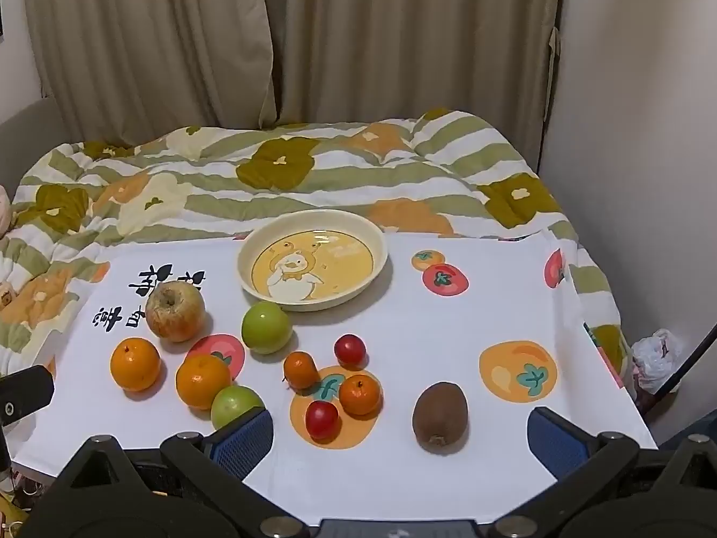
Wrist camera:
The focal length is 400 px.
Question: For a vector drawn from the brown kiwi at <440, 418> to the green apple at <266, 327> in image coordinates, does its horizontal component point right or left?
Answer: left

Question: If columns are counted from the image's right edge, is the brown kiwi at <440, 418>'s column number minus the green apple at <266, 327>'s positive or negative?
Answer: negative

